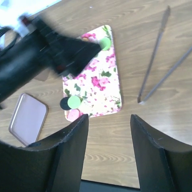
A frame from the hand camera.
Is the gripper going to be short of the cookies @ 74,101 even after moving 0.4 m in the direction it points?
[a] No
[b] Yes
[a] No
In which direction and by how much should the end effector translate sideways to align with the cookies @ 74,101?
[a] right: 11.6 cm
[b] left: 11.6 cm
[b] left: 11.6 cm
